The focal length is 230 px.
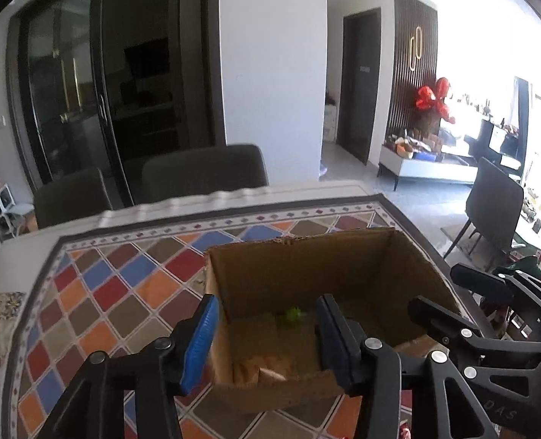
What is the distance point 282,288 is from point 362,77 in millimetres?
3288

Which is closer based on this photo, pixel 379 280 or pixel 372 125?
pixel 379 280

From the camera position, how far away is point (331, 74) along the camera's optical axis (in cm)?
307.3

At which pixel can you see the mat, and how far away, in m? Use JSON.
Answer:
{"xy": [118, 285], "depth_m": 0.365}

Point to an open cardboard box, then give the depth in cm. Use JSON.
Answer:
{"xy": [350, 263], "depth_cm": 27.8}

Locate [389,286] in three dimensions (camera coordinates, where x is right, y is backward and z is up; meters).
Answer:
(0.164, -0.282, -0.089)

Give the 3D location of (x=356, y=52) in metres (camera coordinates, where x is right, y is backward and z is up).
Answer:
(1.186, -2.488, 2.372)

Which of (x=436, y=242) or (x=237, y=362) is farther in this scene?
(x=436, y=242)

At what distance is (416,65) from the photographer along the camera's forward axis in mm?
1724

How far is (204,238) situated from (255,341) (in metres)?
0.263

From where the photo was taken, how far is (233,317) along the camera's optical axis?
30.6cm

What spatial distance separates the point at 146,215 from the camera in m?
0.556

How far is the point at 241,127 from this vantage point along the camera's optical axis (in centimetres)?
126.2

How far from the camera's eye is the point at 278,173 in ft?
4.875

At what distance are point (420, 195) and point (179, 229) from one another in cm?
251.7

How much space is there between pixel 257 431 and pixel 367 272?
0.835 ft

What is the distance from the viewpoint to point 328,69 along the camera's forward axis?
122.79 inches

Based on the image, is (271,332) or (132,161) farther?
(132,161)

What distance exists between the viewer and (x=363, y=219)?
53.9cm
